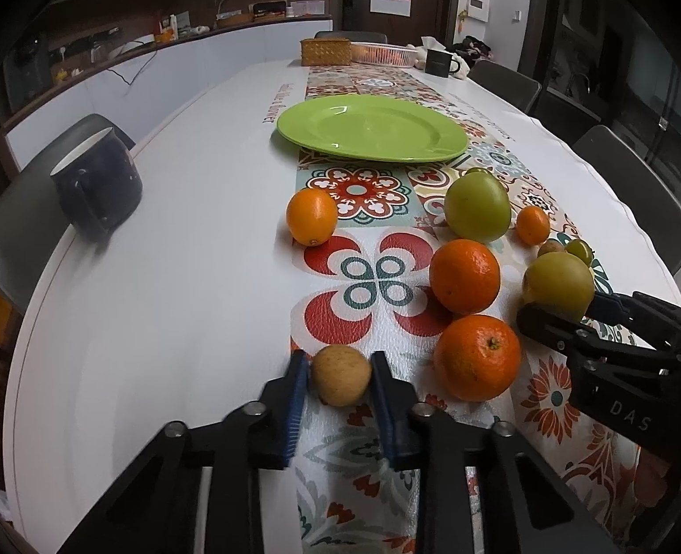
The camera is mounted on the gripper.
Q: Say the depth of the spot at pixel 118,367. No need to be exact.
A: Approx. 12 centimeters.
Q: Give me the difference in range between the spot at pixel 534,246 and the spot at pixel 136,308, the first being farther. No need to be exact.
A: Approx. 4 centimeters.
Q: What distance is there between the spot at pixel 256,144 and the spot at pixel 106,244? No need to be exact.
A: Approx. 19 centimeters.
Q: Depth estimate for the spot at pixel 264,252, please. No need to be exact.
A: Approx. 17 centimeters.
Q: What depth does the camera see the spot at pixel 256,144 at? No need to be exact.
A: Approx. 27 centimeters.
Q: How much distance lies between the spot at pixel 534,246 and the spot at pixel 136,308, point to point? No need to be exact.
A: Approx. 30 centimeters.
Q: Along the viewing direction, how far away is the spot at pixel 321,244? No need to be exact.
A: Approx. 17 centimeters.
